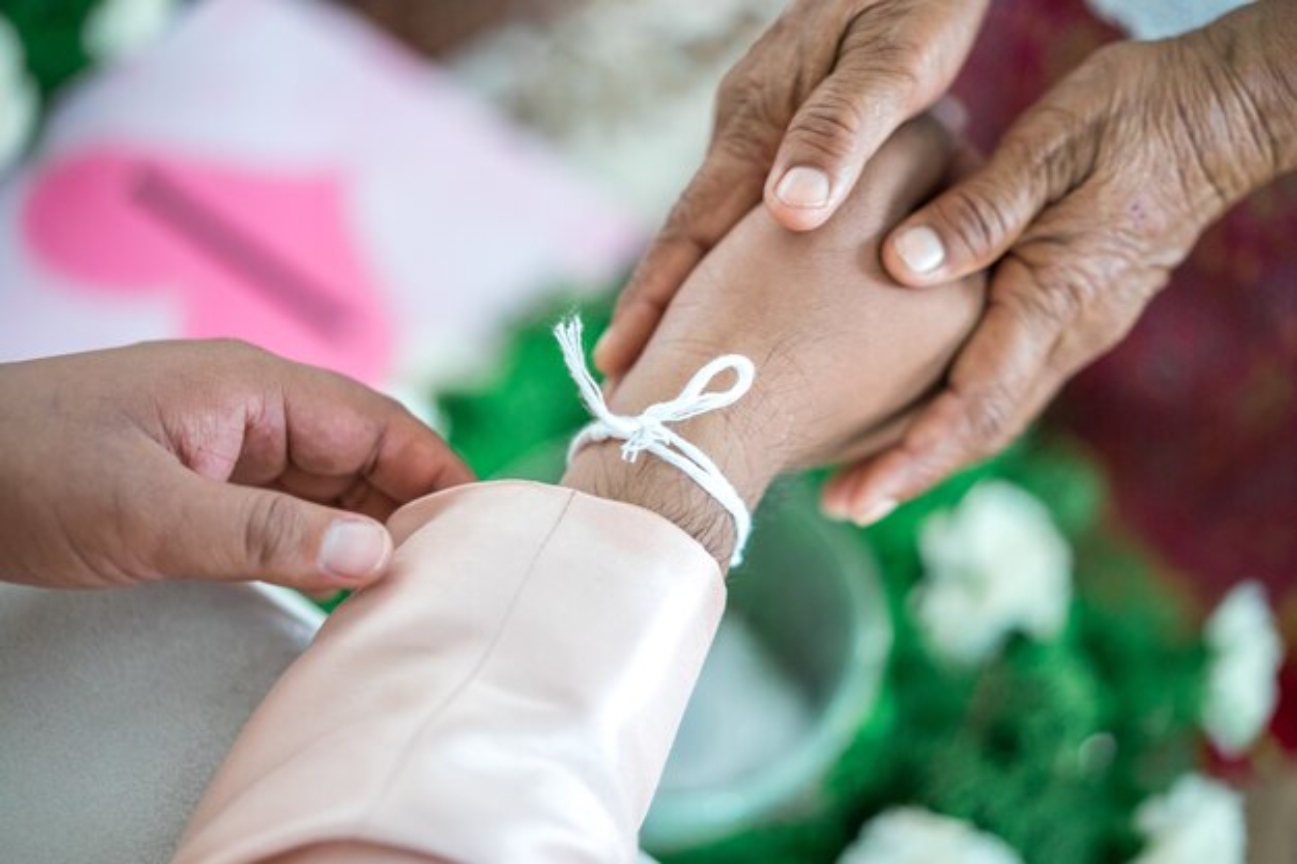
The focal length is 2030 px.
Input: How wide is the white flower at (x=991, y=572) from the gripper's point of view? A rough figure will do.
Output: 69 mm
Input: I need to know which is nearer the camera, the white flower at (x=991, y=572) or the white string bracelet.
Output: the white string bracelet
